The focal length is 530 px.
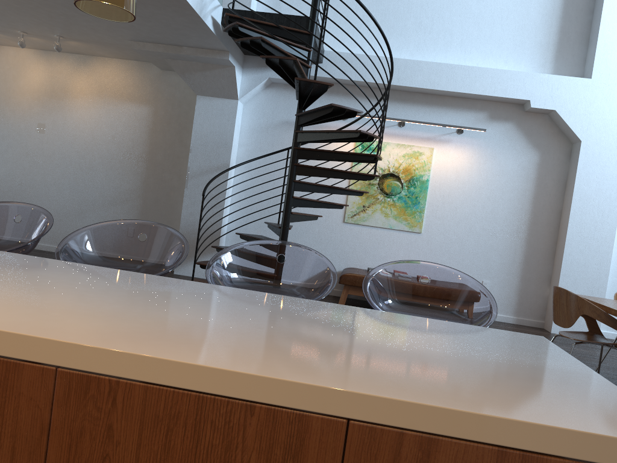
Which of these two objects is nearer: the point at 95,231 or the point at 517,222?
the point at 95,231

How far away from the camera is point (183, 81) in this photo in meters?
7.82

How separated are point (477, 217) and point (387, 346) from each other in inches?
255

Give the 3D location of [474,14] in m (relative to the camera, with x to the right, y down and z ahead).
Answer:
(2.28, -2.98, 7.35)

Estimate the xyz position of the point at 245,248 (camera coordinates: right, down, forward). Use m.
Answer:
(-0.28, 0.07, 2.33)

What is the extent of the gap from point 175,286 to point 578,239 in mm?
6566

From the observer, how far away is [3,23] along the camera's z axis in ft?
22.5

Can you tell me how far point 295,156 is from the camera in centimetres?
614

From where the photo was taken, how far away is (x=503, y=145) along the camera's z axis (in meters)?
7.35

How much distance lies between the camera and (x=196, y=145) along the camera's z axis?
7514 mm

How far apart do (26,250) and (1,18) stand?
5.76 metres

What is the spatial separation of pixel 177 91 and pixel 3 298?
23.0 ft

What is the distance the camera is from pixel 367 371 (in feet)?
3.59

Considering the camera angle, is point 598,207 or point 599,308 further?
point 598,207

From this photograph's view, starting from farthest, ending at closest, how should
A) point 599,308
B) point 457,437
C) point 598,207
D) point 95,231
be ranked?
point 598,207
point 599,308
point 95,231
point 457,437

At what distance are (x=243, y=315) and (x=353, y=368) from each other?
1.48 ft

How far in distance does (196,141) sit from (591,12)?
222 inches

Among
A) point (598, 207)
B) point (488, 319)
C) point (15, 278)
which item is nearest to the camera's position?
point (15, 278)

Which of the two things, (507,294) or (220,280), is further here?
(507,294)

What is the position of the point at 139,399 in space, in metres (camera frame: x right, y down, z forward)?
(-0.32, 0.31, 1.00)

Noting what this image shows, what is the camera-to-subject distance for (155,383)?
101 cm

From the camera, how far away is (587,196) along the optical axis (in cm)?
696

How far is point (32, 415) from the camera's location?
1027 mm
